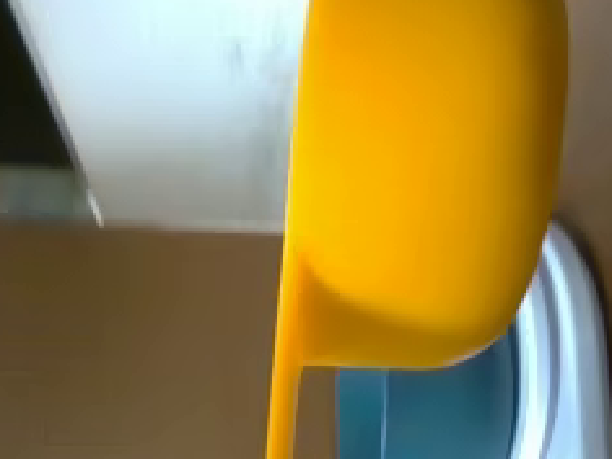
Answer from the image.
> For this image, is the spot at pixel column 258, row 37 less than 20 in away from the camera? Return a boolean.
false
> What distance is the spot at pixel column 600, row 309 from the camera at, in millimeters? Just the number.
383
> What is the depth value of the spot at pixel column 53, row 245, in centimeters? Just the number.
126.2
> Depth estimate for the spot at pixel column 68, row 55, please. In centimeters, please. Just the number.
82.3
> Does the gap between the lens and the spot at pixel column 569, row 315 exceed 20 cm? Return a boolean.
true
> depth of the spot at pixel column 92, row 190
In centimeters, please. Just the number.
117.3
